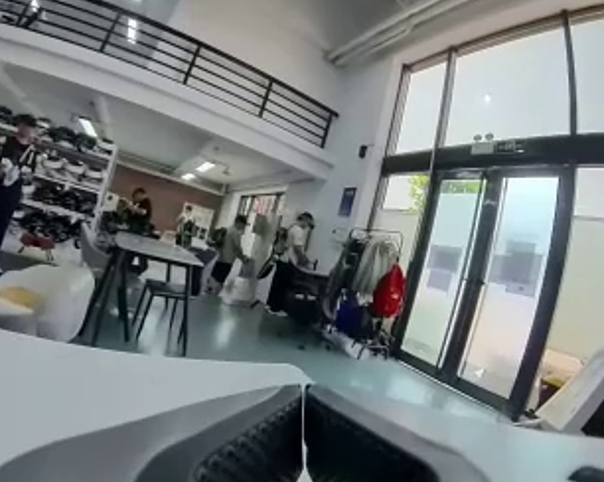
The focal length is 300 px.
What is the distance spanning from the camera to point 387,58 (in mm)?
4241

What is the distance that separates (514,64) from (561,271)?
2.480 m

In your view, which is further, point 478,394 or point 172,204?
point 172,204

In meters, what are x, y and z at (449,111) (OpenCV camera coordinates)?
(1.925, -1.698, 3.496)

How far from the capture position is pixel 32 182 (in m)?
2.953

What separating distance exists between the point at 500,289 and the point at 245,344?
99.62 inches

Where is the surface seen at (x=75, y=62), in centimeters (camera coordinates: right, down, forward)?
(-280.6, -223.3, 284.1)

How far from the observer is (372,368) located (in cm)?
294.3

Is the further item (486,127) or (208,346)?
(486,127)

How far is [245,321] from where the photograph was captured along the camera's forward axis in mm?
3620

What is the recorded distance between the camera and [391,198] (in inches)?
159.24

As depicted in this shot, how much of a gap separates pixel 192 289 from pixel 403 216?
278.4cm

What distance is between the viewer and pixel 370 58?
459.1 centimetres

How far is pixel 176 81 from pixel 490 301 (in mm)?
4502

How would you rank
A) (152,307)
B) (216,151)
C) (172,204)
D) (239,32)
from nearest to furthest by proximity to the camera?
(152,307)
(239,32)
(216,151)
(172,204)

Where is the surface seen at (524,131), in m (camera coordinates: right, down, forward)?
(2.338, -1.158, 2.613)

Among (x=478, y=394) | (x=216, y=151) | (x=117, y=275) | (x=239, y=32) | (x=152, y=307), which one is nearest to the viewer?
(x=117, y=275)

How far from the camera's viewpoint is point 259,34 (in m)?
4.237

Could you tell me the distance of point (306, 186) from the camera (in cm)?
529.0

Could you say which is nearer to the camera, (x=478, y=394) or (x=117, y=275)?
(x=117, y=275)

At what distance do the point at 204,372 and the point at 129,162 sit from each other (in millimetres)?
7611

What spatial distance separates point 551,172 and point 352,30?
14.318 ft

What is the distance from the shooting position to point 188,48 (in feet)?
12.206
